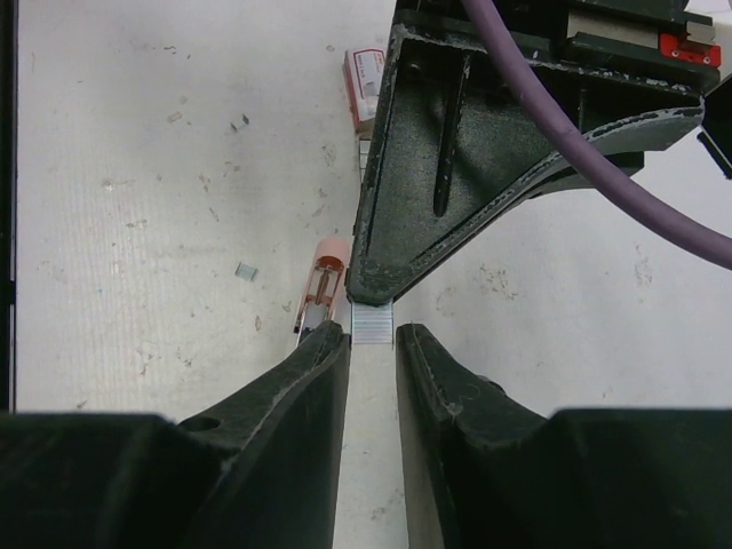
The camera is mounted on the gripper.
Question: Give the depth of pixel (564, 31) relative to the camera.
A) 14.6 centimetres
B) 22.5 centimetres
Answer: A) 14.6 centimetres

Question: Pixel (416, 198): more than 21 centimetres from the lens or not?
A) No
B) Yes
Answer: A) No

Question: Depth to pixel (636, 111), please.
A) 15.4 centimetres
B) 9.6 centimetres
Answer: A) 15.4 centimetres

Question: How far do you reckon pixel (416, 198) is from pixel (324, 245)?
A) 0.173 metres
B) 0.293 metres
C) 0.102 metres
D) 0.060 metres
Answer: A) 0.173 metres

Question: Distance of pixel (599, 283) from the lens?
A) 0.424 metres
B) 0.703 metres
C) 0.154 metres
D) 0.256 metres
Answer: A) 0.424 metres

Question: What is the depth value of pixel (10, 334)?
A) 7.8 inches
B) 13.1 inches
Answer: B) 13.1 inches

